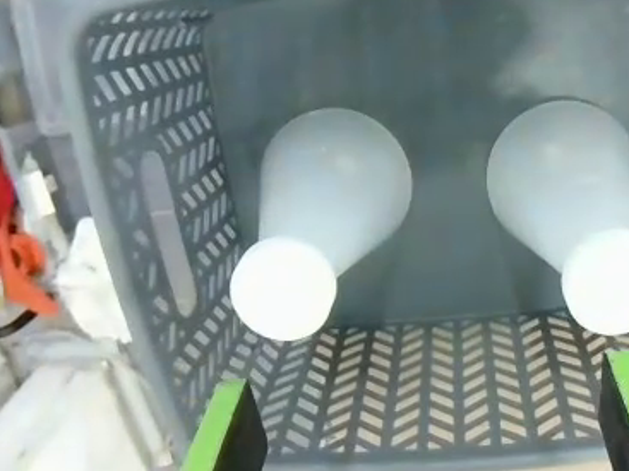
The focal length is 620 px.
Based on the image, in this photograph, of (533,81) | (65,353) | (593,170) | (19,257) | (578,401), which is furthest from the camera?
(65,353)

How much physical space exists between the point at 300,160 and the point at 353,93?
6.0cm

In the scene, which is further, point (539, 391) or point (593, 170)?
point (539, 391)

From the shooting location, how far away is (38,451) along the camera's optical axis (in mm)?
1297

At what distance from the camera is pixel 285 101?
1.113ft

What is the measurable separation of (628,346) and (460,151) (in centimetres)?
14.4

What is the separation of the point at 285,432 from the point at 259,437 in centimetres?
17.0

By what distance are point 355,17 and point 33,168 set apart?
1.196m

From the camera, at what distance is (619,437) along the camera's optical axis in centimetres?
11.1

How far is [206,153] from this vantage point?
338mm

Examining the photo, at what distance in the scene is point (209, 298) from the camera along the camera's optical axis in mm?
331

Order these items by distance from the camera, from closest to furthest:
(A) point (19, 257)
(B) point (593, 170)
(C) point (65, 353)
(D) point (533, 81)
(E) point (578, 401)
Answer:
(B) point (593, 170), (E) point (578, 401), (D) point (533, 81), (A) point (19, 257), (C) point (65, 353)

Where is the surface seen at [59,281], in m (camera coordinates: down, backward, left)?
(0.114, -1.420, 0.617)

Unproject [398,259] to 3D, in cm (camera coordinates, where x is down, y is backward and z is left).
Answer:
(1.4, -36.6, -4.9)

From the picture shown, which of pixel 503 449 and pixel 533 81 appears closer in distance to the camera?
pixel 503 449

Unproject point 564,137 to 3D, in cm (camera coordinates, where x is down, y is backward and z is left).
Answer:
(-4.6, -27.4, -11.7)

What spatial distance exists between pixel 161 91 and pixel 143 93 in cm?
1.8

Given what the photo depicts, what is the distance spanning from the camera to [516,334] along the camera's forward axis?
1.128 feet

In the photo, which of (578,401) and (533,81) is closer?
(578,401)

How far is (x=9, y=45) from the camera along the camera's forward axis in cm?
127.6

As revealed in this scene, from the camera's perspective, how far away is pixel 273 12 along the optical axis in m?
0.320

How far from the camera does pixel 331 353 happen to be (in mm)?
366

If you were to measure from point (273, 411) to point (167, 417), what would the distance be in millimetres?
60
